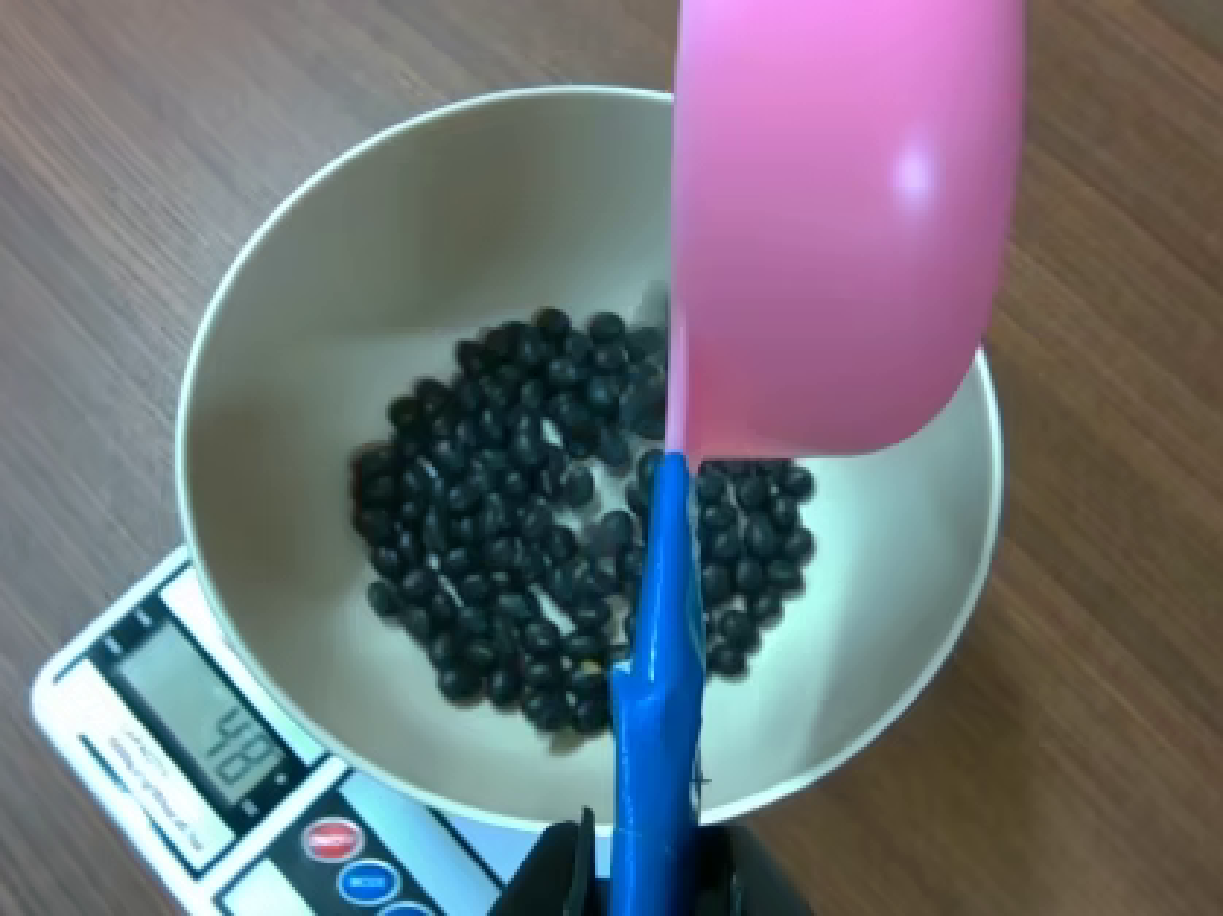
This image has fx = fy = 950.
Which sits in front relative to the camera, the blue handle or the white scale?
the blue handle
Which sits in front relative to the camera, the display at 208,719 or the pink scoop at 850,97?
the pink scoop
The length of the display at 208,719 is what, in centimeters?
4.9 centimeters
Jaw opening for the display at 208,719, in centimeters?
1.9 centimeters
